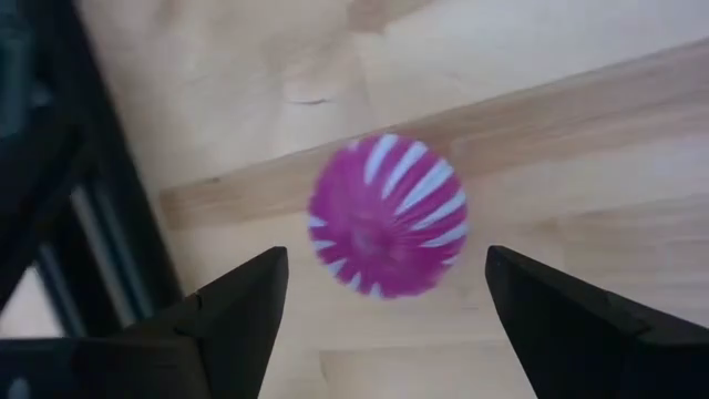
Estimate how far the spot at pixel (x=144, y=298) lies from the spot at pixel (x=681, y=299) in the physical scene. 8.7 in
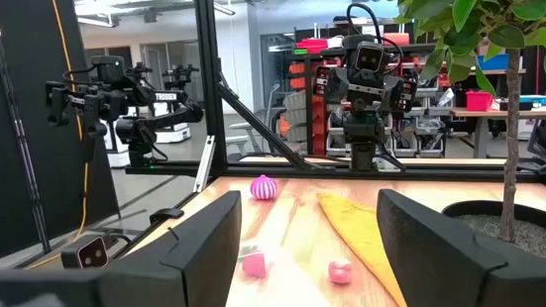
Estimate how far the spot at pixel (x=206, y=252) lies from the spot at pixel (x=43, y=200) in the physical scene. 103.6 in
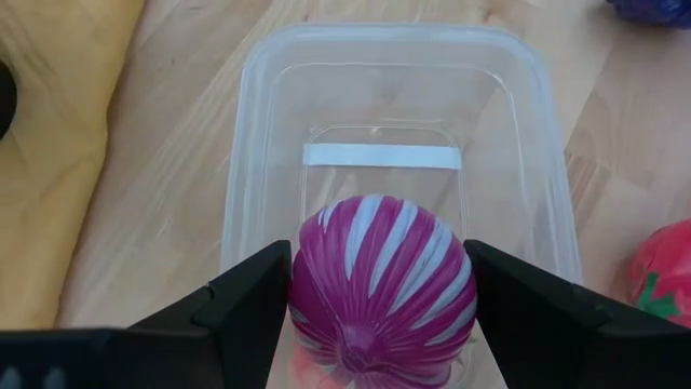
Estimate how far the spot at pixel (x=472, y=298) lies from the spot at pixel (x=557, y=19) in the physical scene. 8.0 in
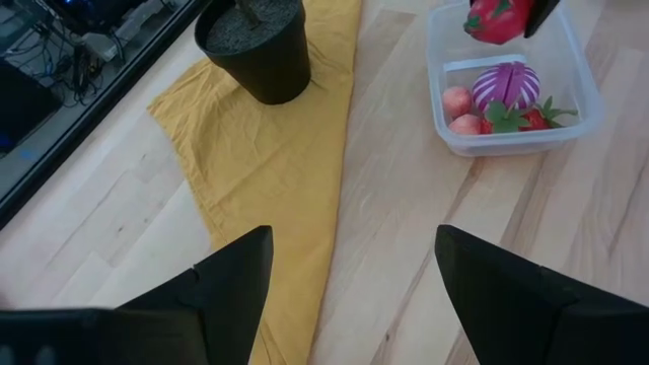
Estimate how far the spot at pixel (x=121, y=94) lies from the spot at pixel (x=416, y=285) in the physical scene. 19.6 in
